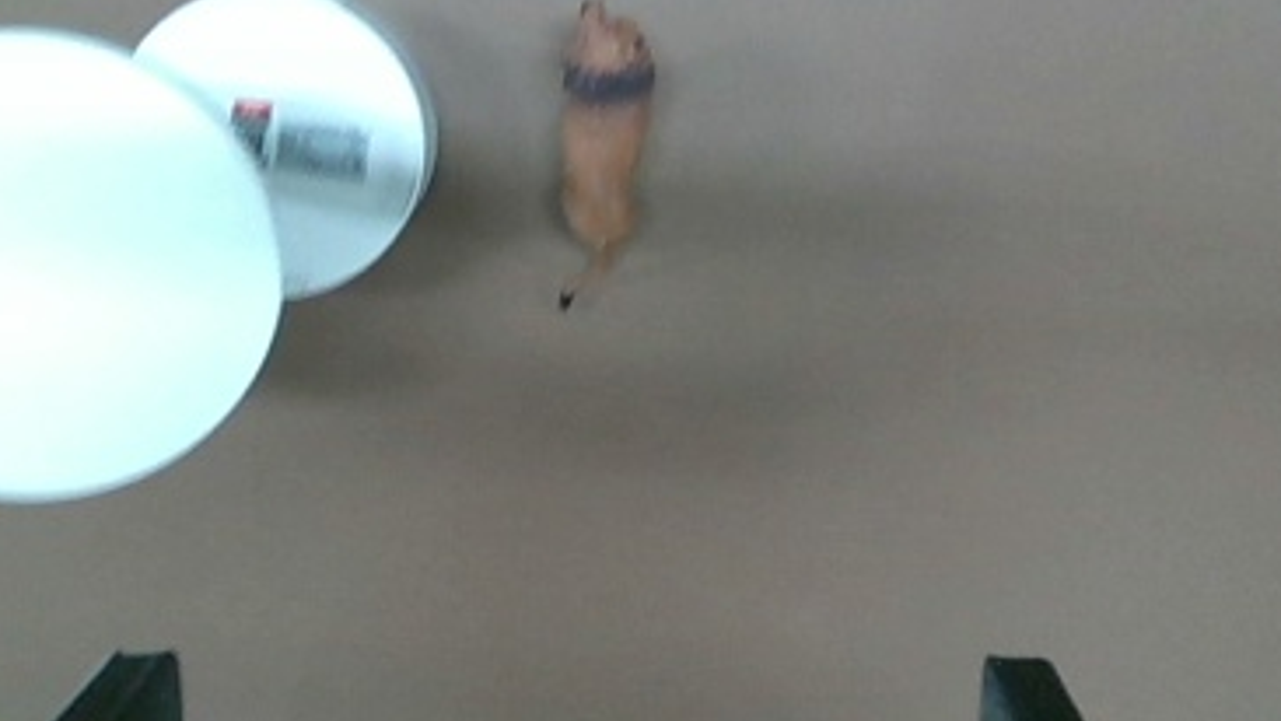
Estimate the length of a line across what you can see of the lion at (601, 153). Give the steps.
Physical span: about 3.0 cm
Edge pixels: (559, 151), (643, 155)
Span in pixels = sqrt((643 - 559)^2 + (155 - 151)^2) = 84 px
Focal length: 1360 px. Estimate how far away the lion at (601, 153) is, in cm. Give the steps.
Distance from the camera = focal length * physical span / span in pixels = 1360 * 3.0 / 84 = 48.6 cm
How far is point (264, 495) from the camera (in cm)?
56.6
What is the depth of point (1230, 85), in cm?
55.1
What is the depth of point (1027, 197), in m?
0.556
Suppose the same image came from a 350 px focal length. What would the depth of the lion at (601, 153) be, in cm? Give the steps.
Distance from the camera = focal length * physical span / span in pixels = 350 * 3.0 / 84 = 12.5 cm
